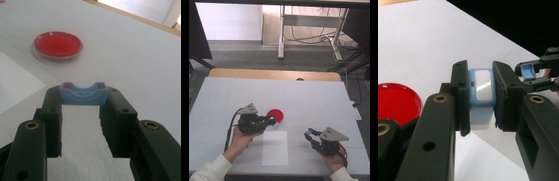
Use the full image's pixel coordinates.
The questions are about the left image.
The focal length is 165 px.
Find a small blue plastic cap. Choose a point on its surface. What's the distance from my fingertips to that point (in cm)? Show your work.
Where the fingertips would meet: at (79, 99), depth ≈ 11.2 cm
Small blue plastic cap: at (82, 93), depth ≈ 8.1 cm
Forward = object depth - fingertip depth = 8.1 - 11.2 = -3.1 cm
Right of the fingertips ≈ -0.1 cm
Down from the fingertips ≈ -0.5 cm
Total distance = √(forward² + right² + down²) = √((-3.1)² + (-0.1)² + (-0.5)²) = 3.1 cm
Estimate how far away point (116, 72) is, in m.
0.24
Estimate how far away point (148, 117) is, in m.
0.18
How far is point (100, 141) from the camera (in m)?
0.16
